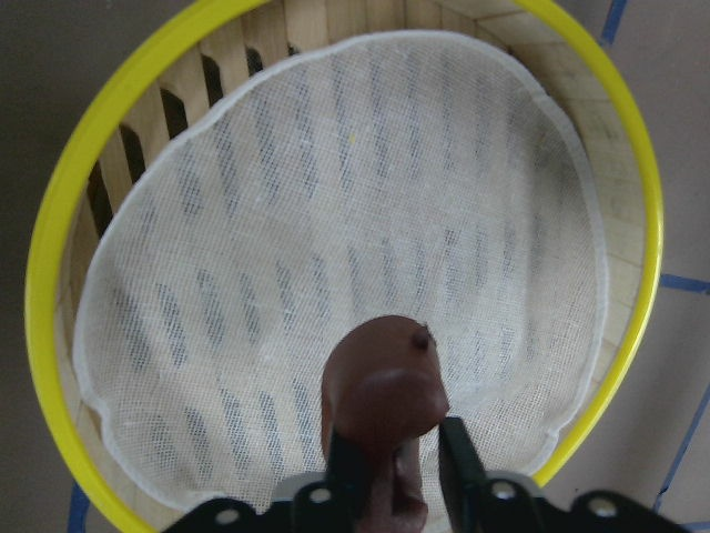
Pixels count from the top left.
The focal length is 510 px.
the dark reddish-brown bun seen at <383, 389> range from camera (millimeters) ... 128
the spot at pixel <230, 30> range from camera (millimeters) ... 150
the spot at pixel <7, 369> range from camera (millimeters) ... 246
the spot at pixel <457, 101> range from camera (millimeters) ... 183
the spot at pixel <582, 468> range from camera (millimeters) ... 422
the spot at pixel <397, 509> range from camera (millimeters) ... 145
